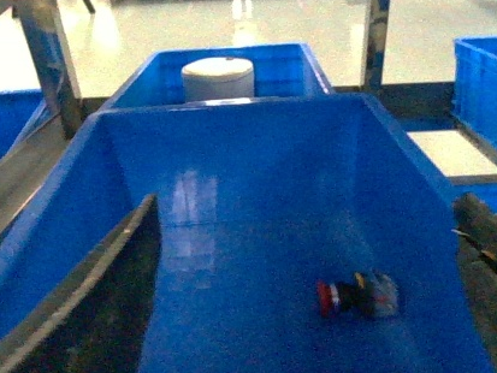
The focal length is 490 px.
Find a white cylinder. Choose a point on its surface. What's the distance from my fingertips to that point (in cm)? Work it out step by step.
Where the fingertips would meet: pixel (301, 227), depth ≈ 10.0 cm
White cylinder: pixel (218, 77), depth ≈ 92.1 cm
Ahead = object depth - fingertip depth = 92.1 - 10.0 = 82.1 cm
Right of the fingertips ≈ -8.5 cm
Down from the fingertips ≈ -9.8 cm
Straight-line distance = √(ahead² + right² + down²) = √(82.1² + (-8.5)² + (-9.8)²) = 83.1 cm
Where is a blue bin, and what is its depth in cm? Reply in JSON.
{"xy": [225, 178], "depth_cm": 64.8}
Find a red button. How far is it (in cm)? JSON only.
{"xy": [358, 295], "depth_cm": 50.3}
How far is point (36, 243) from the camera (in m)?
0.386
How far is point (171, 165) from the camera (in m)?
0.637
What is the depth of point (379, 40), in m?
0.978
